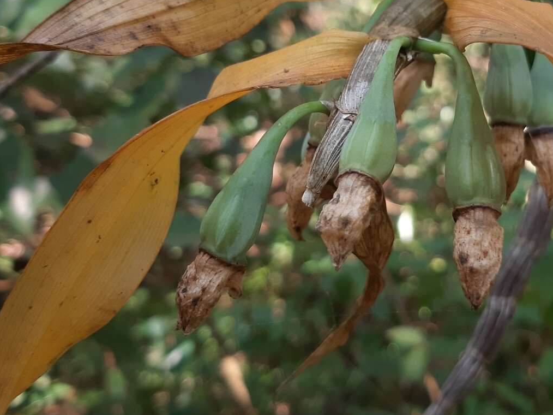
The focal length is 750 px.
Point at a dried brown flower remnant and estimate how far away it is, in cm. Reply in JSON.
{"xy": [477, 250], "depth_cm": 13.9}
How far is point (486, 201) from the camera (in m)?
0.141
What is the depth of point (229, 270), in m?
0.146
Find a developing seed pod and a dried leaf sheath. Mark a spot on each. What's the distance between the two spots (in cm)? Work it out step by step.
Developing seed pod: pixel (473, 188), depth ~ 14.2 cm
Dried leaf sheath: pixel (113, 239), depth ~ 14.9 cm
Offset in the image plane ~ 7.1 cm
Depth offset = 14.9 - 14.2 = 0.7 cm
Total distance = sqrt(offset in the image plane**2 + depth offset**2) = sqrt(7.1**2 + 0.7**2) = 7.1 cm
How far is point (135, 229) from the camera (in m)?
0.153
